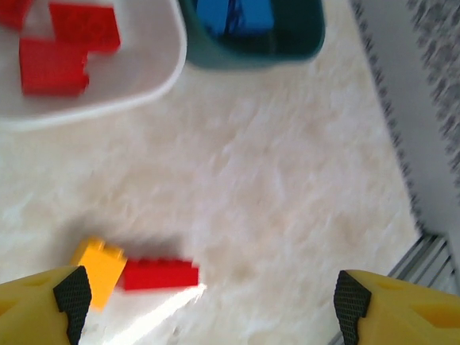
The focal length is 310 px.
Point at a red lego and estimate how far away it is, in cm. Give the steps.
Pixel: (86, 25)
Endpoints: (52, 24), (117, 30)
Apparent size = sqrt((117 - 52)**2 + (30 - 24)**2) = 65 px
Actual size ~ 4.7 cm
Depth = focal length * actual size / apparent size = 310 * 4.7 / 65 = 22.4 cm
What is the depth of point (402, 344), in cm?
6.4
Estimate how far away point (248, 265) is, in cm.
33.1
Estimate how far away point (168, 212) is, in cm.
28.8
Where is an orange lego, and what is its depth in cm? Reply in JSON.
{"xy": [102, 260], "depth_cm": 22.5}
